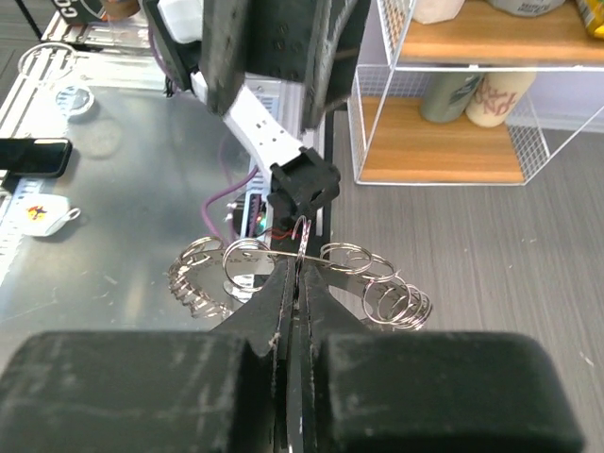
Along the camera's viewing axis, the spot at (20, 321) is 50.4 cm out.
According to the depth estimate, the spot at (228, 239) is 57.1 cm from the camera.
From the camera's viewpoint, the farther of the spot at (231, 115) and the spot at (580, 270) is the spot at (580, 270).
